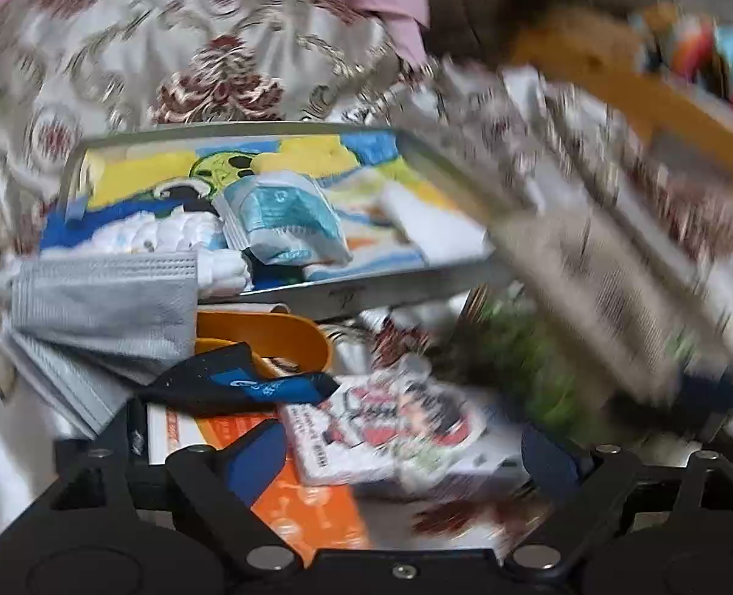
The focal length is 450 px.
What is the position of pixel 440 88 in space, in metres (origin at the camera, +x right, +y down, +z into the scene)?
(0.111, -0.331, 0.659)

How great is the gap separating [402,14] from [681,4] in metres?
2.031

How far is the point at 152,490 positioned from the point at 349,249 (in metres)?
0.217

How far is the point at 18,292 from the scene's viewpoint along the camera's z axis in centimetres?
13.8

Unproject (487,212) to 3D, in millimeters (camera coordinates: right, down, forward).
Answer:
(108, -77, 394)

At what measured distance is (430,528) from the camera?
18.7cm

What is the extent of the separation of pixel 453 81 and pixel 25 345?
656 mm

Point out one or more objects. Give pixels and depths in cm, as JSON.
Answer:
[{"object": "grey face mask", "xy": [108, 300], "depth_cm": 15.3}, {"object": "orange scoop", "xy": [272, 334], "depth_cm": 22.0}, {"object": "teal packet", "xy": [284, 221], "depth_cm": 26.0}, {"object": "printed tissue pack", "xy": [394, 428], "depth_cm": 18.5}, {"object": "orange box", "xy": [302, 507], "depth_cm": 14.8}, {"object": "tray", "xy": [375, 288], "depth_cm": 26.9}]

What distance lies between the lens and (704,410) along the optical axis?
0.477 feet

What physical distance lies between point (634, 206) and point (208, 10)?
54.0 centimetres

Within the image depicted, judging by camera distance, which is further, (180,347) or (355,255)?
(355,255)

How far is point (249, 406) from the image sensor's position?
0.168 metres

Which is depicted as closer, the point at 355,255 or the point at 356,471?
the point at 356,471

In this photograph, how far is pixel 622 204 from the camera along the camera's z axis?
41.1 cm

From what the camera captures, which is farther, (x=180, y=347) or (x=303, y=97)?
(x=303, y=97)

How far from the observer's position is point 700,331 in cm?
32.6

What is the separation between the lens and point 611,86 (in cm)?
56.4

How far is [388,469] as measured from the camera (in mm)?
170
